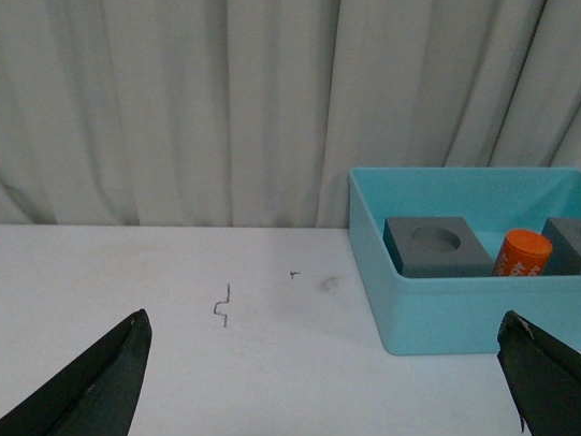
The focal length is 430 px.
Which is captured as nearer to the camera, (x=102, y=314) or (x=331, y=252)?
(x=102, y=314)

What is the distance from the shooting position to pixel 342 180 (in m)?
0.58

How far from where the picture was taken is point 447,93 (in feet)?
1.73

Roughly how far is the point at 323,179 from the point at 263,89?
14.4 cm

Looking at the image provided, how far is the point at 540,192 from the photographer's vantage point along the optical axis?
1.952 feet

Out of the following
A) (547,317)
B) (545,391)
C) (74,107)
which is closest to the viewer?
(545,391)

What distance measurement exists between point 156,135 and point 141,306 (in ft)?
0.68

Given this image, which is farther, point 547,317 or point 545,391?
point 547,317

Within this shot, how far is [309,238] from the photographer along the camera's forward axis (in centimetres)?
60.1

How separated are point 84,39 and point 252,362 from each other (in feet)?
1.30

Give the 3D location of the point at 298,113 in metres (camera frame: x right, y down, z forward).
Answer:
(0.009, -0.127, 0.522)

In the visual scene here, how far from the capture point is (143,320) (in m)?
0.10

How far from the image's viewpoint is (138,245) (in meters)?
0.58

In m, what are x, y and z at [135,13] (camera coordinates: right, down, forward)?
(-0.162, -0.214, 0.444)

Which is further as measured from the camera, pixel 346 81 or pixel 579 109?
pixel 579 109

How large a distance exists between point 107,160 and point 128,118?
7.9 cm

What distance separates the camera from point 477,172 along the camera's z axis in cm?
57.4

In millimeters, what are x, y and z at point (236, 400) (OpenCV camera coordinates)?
(-48, 162, 377)

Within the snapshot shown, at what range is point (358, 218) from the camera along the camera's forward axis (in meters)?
0.52

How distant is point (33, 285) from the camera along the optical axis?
1.649 feet

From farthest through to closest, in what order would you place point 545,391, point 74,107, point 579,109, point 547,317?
point 579,109 > point 74,107 > point 547,317 > point 545,391

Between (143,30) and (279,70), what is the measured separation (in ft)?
0.50

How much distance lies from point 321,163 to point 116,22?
0.948 feet
